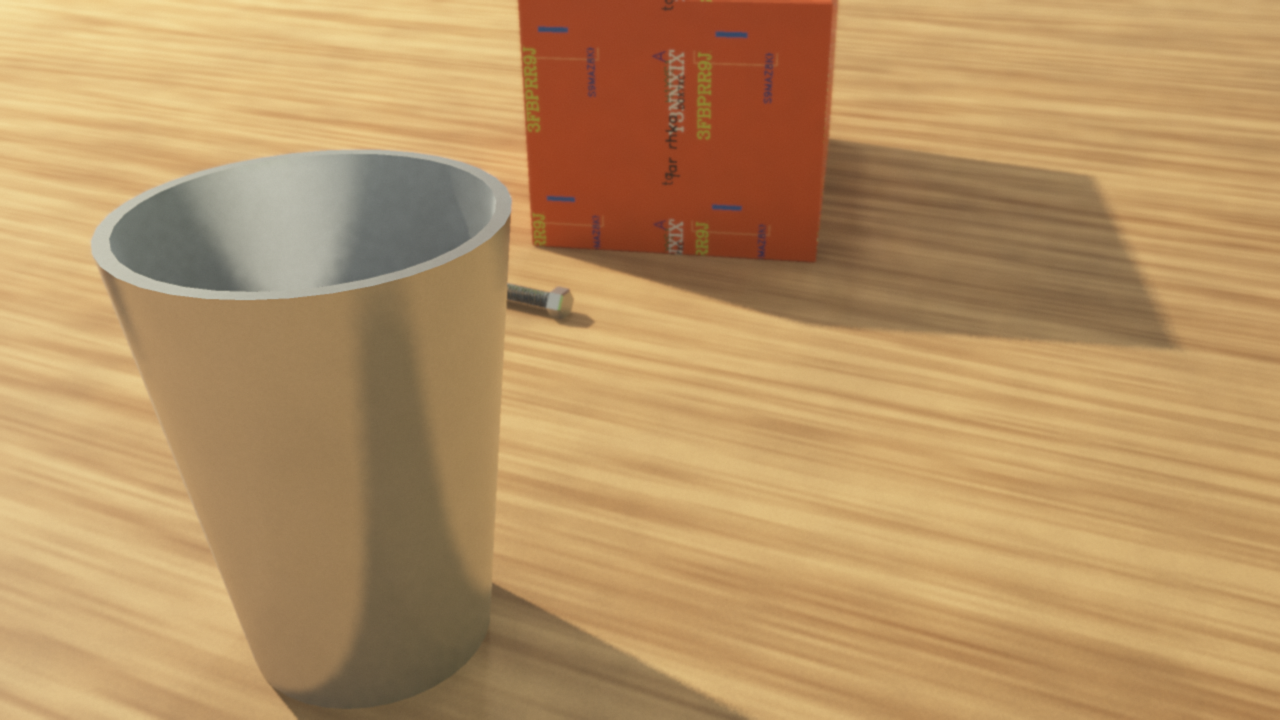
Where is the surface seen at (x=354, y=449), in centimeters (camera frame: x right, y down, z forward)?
(-4.9, 1.5, 19.9)

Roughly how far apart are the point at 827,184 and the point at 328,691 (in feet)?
1.13

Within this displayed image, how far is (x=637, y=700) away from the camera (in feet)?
0.78

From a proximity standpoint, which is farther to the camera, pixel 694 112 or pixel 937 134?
pixel 937 134

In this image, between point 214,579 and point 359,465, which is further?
point 214,579

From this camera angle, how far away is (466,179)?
23.2 centimetres

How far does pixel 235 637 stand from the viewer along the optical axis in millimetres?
255

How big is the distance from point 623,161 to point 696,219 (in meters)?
0.04

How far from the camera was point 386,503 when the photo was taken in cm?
20.8

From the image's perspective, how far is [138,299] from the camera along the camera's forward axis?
18.6 cm

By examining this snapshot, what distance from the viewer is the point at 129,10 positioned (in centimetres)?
85.7

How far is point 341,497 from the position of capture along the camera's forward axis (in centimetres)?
20.4

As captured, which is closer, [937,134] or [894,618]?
[894,618]

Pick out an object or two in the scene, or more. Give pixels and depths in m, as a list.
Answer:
- cup [330, 400]: 0.192 m

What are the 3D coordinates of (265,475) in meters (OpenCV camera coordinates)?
(-0.065, 0.020, 0.200)

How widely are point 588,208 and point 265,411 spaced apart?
258 mm

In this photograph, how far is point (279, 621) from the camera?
0.22 metres

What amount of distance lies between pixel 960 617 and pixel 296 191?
0.17 m
